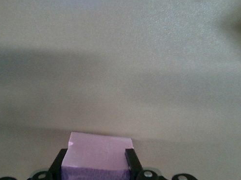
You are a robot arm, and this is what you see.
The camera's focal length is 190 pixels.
Question: what depth is the surface at (211,47) at
(in cm)
Answer: 16.8 centimeters.

Question: Is the surface at (173,177) more in the foreground than the surface at (208,45)? Reply YES or NO.
Answer: YES.

Question: From this vantage point, how far off is the pink block seen at (98,153)? (in cm)
Answer: 14.9 centimeters.

Question: distance from camera to the surface at (34,50)? (in cm)
Answer: 16.2 centimeters.

Question: I'd like the distance from the camera to the surface at (93,83). (in cm)
Answer: 17.2 centimeters.

Question: At what distance from the camera does the surface at (191,97) appear? (in cm)
Answer: 17.9 centimeters.

Question: what is distance of the surface at (14,31) to the camera
(in cm)
Answer: 15.7 centimeters.

